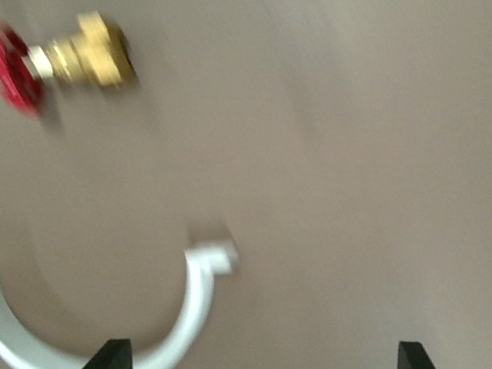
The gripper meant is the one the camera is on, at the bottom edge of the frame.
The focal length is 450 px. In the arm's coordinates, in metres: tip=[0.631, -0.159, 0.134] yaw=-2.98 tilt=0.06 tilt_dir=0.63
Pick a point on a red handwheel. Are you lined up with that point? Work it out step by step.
Red handwheel: at (6, 50)
Going straight down, the gripper lands at: (288, 266)
Gap right in the image ~ -0.159 m
Gap up in the image ~ 0.137 m
Image right, in the arm's axes = (cos(yaw), sin(yaw)) = (cos(-2.98), sin(-2.98)) = (-0.987, -0.161)
Image up, in the arm's axes = (-sin(yaw), cos(yaw)) = (0.161, -0.987)
Move = gap right * image right + gap up * image up = -0.159 * (-0.987, -0.161) + 0.137 * (0.161, -0.987) = (0.179, -0.110) m
New position = tip + move = (0.631, -0.159) + (0.179, -0.110) = (0.810, -0.269) m
Length of the move = sqrt(0.179**2 + (-0.110)**2) = 0.210 m
Lined up (within 0.02 m)? 0.210 >= 0.02, so no
